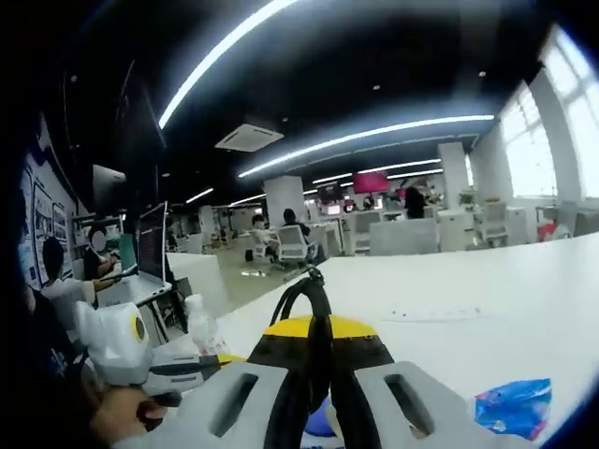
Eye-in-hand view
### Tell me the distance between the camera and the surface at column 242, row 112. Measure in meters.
About 2.60 m.

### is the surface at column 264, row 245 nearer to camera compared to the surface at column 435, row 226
No.

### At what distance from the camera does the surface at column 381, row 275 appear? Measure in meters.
About 0.76 m.

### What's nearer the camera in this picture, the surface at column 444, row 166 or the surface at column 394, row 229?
The surface at column 394, row 229.

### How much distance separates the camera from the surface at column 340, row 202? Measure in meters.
About 4.15 m.

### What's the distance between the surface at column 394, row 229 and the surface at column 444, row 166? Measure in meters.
About 4.55 m.

